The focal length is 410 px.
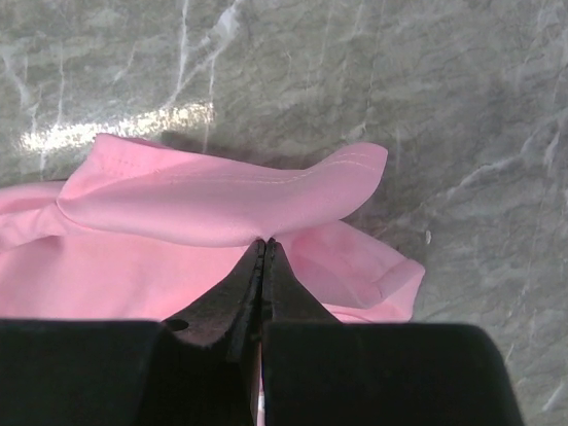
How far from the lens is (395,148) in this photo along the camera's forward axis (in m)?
0.255

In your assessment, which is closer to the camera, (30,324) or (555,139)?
(30,324)

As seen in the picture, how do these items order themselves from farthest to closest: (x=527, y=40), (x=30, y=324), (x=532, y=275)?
(x=532, y=275), (x=527, y=40), (x=30, y=324)

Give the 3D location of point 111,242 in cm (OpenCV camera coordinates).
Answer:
(-11.8, 2.0, 27.5)

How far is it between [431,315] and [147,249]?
0.199m

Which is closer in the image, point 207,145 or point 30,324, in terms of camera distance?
point 30,324

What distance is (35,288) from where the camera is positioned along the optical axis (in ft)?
0.924

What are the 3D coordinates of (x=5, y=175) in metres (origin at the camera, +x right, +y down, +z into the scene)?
(-0.189, -0.025, 0.269)

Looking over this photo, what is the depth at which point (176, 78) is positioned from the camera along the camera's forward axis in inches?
9.88

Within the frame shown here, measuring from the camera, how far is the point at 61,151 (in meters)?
0.264

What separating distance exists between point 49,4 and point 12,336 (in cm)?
28.1

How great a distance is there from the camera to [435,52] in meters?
0.242

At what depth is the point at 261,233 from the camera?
17.1cm

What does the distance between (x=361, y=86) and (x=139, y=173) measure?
0.145 m

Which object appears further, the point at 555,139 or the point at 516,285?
the point at 516,285

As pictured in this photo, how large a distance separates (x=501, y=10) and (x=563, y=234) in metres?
0.147

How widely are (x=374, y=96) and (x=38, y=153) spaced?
0.730 ft

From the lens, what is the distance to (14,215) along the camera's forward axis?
0.858 ft

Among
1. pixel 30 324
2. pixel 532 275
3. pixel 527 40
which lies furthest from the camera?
pixel 532 275

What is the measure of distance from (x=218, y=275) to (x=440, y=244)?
0.149m

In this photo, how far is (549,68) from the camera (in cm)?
24.1

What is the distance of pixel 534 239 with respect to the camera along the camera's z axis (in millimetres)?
264

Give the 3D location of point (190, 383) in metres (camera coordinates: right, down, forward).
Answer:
(-0.010, 0.019, 0.045)
